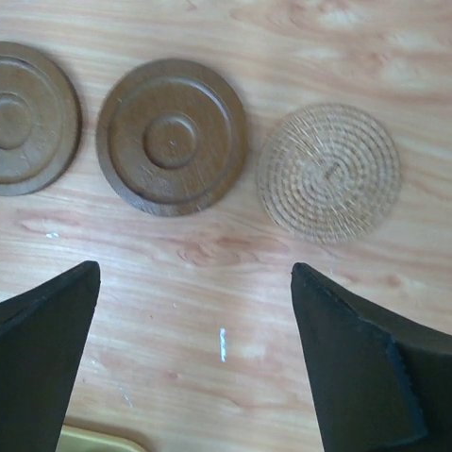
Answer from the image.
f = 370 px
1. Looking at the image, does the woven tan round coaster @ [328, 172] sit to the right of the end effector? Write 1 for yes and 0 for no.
1
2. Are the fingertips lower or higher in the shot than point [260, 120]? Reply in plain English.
The fingertips are lower in the shot.
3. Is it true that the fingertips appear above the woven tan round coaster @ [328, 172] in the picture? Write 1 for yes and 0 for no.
0.
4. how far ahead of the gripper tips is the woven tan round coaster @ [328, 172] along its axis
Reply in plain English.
116 mm forward.
